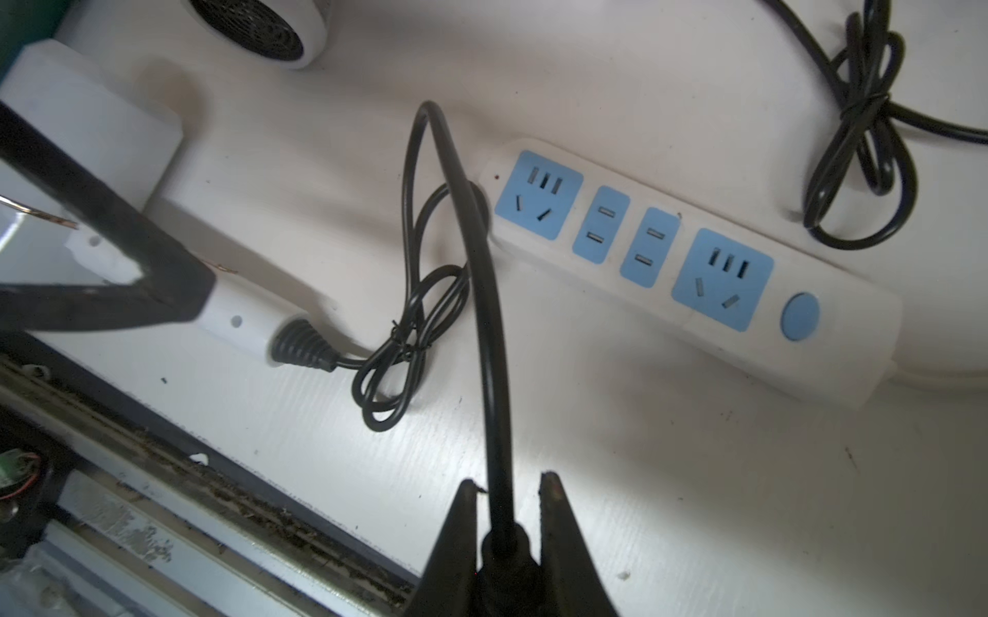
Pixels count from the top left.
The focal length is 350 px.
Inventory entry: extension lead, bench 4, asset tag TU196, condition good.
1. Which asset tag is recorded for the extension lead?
The recorded asset tag is TU196.
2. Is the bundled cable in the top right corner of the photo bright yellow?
No, that cable is black.
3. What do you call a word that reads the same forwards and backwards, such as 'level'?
A palindrome
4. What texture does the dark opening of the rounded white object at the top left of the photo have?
A mesh or grille
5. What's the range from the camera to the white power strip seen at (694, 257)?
Approx. 157 millimeters.
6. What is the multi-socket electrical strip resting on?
It is resting on a white surface.
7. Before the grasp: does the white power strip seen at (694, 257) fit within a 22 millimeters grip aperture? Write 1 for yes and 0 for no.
0
